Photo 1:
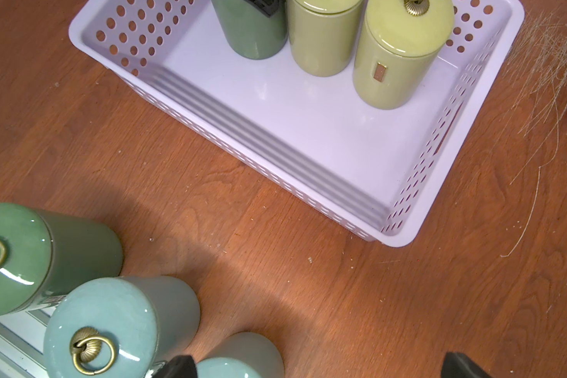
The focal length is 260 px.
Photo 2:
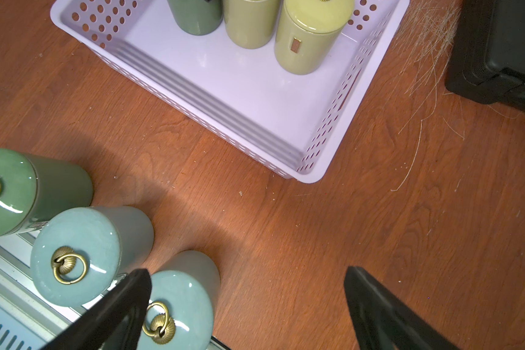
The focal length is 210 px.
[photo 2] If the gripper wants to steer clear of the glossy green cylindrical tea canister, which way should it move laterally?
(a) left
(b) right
b
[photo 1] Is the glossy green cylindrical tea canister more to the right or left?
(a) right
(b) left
b
